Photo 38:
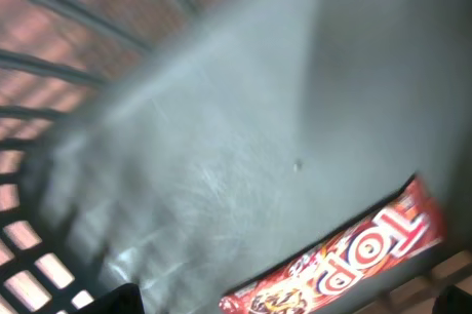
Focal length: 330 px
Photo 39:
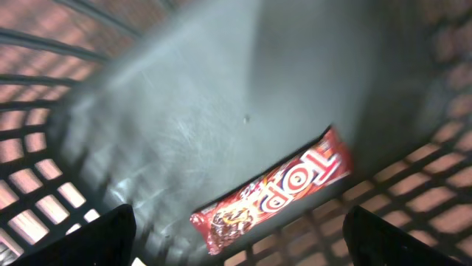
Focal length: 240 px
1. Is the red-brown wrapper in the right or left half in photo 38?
right
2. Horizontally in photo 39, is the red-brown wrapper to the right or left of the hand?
right
